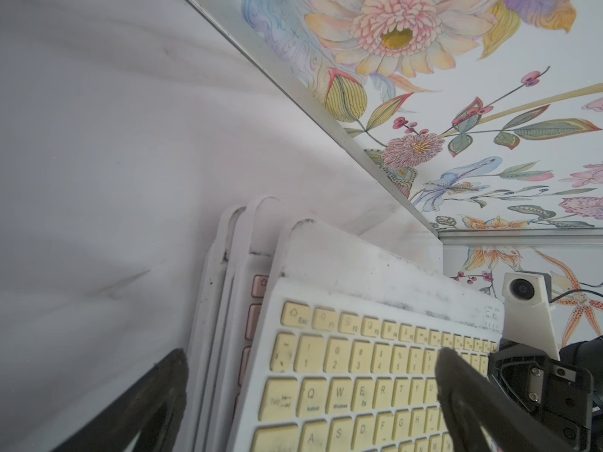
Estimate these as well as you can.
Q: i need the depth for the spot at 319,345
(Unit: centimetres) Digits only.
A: 10.4
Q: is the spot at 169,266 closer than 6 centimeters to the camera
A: No.
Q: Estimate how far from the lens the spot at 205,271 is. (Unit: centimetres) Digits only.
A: 12.3
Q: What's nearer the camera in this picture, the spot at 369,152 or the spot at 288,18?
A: spot at 288,18
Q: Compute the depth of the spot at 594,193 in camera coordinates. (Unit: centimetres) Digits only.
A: 40.1
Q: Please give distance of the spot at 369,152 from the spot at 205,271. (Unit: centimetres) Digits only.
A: 28.4
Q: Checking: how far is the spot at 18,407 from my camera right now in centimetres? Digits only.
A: 8.2
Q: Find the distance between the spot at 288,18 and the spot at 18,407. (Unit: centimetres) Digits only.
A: 22.8
